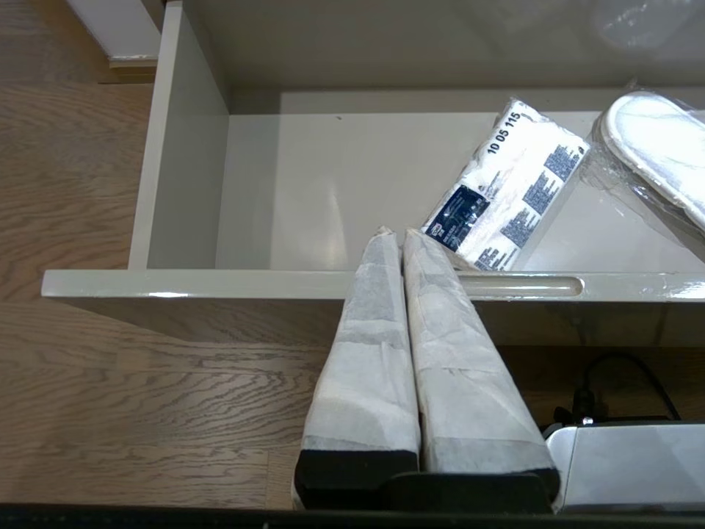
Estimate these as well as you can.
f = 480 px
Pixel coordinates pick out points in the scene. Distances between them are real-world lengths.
(1) Work out how far point <595, 319> is from point <610, 298>.
Solution: 6 cm
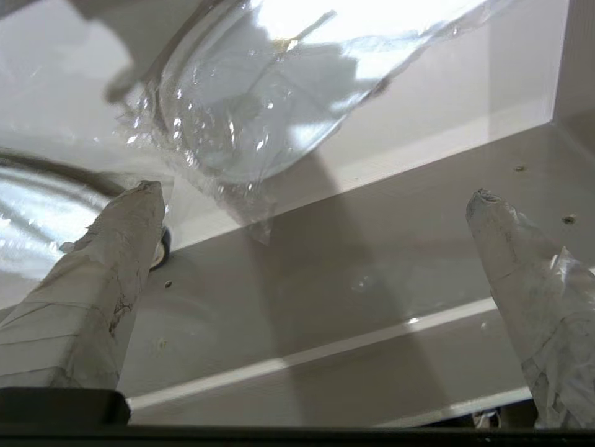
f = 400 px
(2) Work out how far point <21, 287> is from point <44, 189>.
Solution: 15 cm
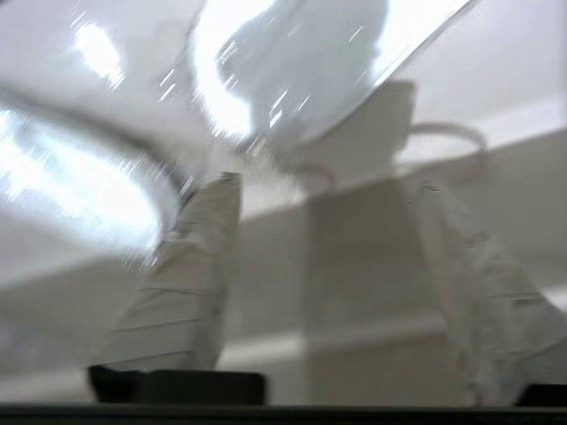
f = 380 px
(3) Work out how far point <77, 118> is from point <511, 154>.
Solution: 36 cm
